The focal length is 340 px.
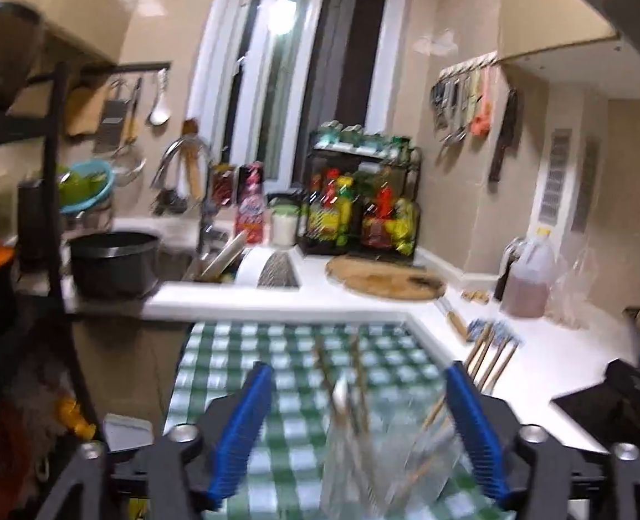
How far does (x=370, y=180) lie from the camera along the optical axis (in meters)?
1.204

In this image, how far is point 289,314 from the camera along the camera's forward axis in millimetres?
730

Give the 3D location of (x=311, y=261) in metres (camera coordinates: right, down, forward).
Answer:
(-0.028, 0.003, 1.078)

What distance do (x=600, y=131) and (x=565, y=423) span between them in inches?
33.90

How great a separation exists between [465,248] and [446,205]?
0.177 metres

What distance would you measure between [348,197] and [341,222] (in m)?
0.095

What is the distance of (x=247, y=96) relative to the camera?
3.964 feet

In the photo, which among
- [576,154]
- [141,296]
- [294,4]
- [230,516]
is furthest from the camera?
[294,4]

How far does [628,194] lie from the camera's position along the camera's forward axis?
2.151 feet

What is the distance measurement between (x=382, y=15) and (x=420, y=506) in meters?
1.583

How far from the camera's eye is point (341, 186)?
1.152 meters

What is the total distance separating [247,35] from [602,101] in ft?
4.256

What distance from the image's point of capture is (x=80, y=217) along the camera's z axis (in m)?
0.926

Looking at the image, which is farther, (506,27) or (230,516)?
(506,27)

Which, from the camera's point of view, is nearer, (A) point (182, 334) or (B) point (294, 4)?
(A) point (182, 334)

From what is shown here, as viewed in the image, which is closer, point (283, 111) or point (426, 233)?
point (426, 233)

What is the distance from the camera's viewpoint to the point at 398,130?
4.072ft

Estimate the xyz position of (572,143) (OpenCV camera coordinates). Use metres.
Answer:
(0.703, -0.349, 0.733)

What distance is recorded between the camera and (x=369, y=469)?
0.271 metres

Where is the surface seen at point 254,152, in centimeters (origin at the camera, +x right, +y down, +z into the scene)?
(-26.3, -41.9, 127.5)

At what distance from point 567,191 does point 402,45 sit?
86.0cm

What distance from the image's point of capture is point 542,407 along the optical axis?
41.6 centimetres

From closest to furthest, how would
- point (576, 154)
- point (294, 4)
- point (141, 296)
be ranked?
point (141, 296)
point (576, 154)
point (294, 4)
